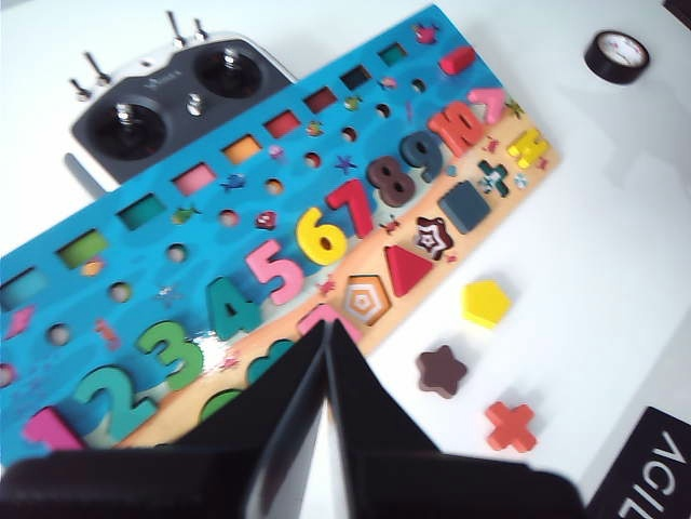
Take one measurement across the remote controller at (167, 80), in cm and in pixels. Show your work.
Physical span ≈ 15.3 cm
Opposite edges: (70, 139), (242, 36)
Span in the image = sqrt((242 - 70)^2 + (139 - 36)^2) = 200 px
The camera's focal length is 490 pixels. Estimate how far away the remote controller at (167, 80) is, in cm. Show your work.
Distance = focal length * physical span / span in the image = 490 * 15.3 / 200 = 37.5 cm
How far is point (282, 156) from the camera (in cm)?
33.9
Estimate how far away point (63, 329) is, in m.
0.273
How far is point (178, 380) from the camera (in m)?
0.280
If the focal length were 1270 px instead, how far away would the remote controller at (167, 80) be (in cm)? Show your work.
Distance = focal length * physical span / span in the image = 1270 * 15.3 / 200 = 97.2 cm
